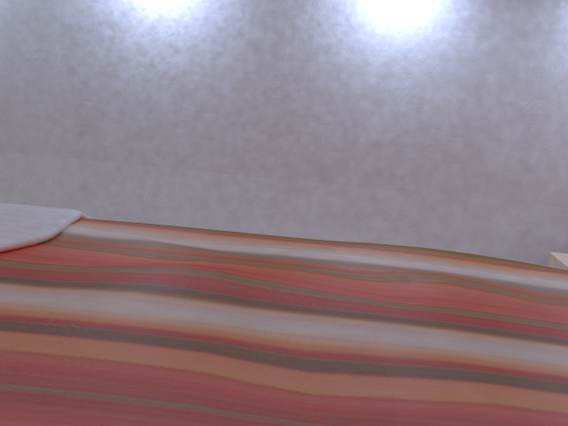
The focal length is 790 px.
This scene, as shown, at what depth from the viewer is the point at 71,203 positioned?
3308 millimetres

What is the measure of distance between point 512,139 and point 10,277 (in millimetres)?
2258

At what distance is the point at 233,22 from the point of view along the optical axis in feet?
10.3

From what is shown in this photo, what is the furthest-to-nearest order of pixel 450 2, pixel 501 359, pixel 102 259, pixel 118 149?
pixel 118 149 → pixel 450 2 → pixel 102 259 → pixel 501 359

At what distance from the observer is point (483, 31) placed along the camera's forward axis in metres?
3.05

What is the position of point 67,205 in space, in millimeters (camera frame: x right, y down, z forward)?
(-882, -34, 3310)

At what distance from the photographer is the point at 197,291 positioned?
1.32m

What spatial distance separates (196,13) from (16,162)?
96 centimetres

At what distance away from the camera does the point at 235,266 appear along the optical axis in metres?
1.54

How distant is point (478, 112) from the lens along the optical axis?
3.10m

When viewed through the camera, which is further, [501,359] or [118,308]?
[118,308]

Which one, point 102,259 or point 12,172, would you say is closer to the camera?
point 102,259

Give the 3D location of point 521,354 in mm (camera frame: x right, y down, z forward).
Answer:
(350, 208, 1162)

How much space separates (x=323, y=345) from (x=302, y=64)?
2.15m

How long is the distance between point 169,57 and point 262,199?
679mm

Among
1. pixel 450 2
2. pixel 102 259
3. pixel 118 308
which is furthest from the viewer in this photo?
pixel 450 2

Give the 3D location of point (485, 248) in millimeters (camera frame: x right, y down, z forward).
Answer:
(814, 143, 3177)

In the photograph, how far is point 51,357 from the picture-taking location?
977mm

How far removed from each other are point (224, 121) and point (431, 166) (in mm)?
850

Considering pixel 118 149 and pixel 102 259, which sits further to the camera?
pixel 118 149

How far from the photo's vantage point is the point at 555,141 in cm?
309

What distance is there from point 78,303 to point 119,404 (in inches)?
15.4

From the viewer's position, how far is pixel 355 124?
124 inches
